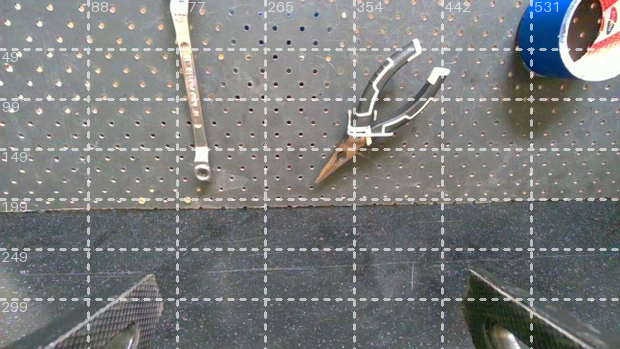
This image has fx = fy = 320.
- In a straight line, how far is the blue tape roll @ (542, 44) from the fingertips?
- 13.1 inches
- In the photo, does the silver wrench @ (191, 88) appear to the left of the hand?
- yep
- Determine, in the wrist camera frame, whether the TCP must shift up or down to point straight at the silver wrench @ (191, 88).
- up
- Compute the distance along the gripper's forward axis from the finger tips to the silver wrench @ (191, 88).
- 8.8 inches
